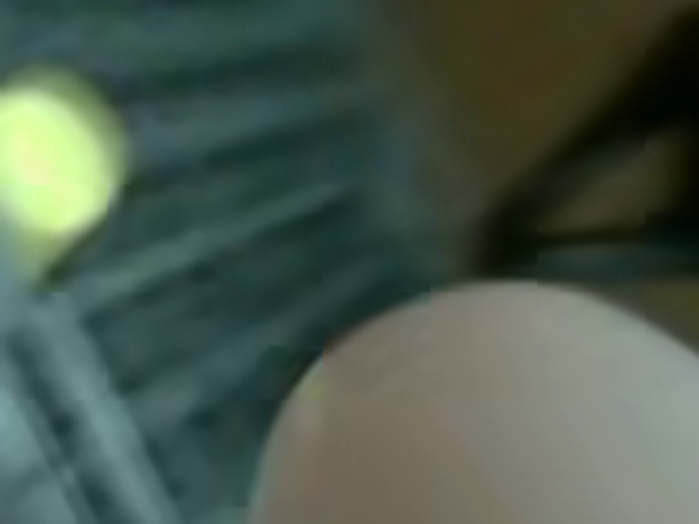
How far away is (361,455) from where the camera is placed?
9.2 cm

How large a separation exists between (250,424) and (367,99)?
0.308 metres

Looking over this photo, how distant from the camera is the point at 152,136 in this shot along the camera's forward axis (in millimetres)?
639

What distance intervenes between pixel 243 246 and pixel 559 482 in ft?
1.986

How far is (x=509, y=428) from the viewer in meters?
0.084

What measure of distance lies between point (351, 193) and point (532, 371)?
73.1 centimetres

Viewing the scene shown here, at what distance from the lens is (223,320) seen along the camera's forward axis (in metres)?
0.623

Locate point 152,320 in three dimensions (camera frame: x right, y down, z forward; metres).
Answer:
(-0.104, 0.031, 0.567)

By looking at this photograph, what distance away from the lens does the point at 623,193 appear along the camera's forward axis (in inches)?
11.18

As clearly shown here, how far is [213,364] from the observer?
0.598 metres

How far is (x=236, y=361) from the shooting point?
0.619 meters

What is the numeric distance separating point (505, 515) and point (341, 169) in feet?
2.484

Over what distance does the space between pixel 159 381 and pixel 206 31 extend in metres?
0.294

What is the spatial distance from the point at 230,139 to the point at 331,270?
0.115 metres

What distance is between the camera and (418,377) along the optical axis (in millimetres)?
101

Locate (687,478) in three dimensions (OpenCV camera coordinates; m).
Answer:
(0.021, 0.014, 0.072)

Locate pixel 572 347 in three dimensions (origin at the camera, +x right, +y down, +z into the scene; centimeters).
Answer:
(1.9, 0.8, 10.0)

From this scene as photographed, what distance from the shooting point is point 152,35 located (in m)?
0.687
